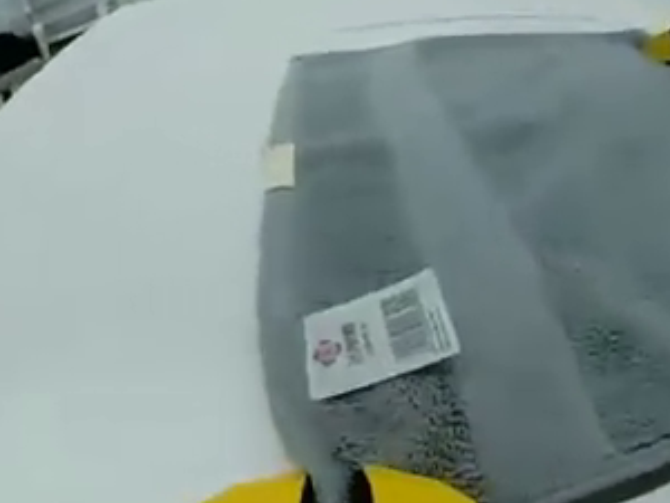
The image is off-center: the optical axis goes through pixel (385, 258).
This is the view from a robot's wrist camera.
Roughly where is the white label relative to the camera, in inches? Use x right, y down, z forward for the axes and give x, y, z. [0.3, 1.0, 6.0]
